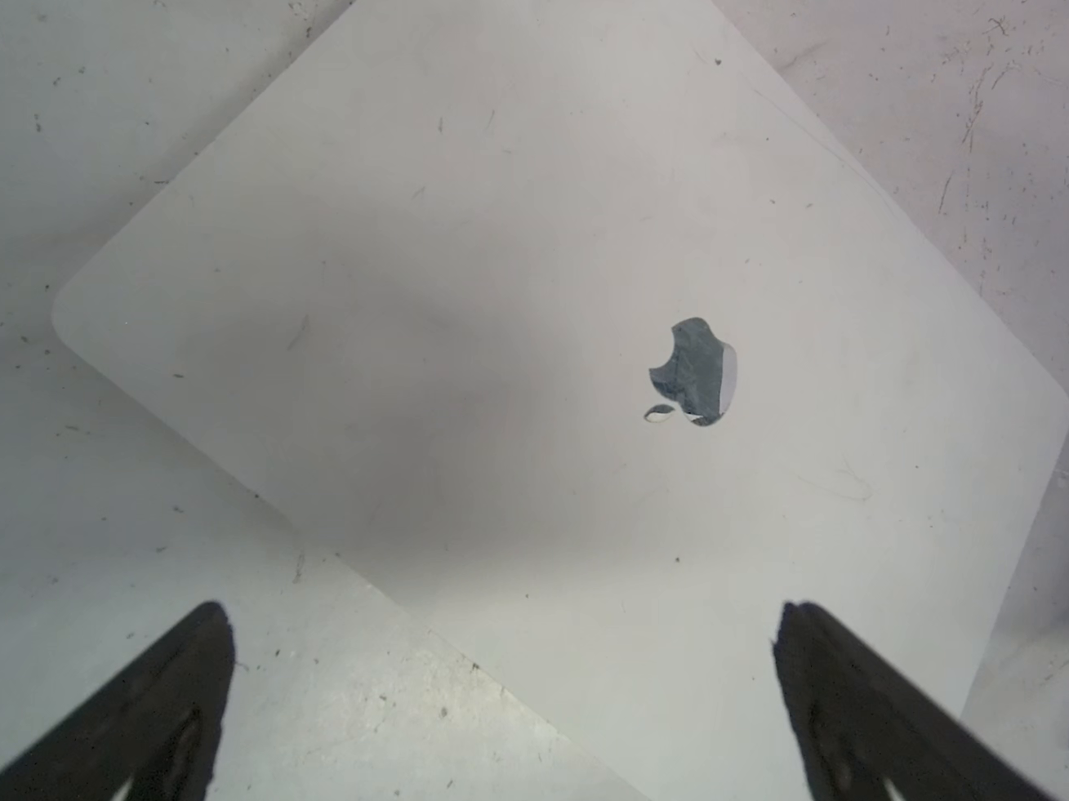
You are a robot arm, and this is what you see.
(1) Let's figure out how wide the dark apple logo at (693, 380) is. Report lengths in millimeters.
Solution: Something like 26 mm.
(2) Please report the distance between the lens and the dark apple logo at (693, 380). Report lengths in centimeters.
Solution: Approximately 18.1 cm.
